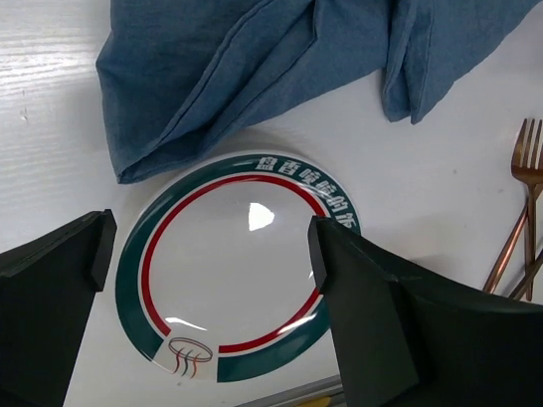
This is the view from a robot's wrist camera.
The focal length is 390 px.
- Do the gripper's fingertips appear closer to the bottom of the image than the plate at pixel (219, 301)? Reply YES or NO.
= NO
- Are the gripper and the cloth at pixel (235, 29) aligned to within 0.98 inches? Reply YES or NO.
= YES
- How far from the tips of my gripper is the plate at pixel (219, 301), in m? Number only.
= 0.195
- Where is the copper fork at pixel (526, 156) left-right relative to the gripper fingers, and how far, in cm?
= right 28.9
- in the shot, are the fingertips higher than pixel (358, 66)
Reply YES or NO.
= NO
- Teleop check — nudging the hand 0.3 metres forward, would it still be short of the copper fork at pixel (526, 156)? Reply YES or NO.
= NO
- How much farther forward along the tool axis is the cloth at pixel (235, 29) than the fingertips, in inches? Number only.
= 5.3
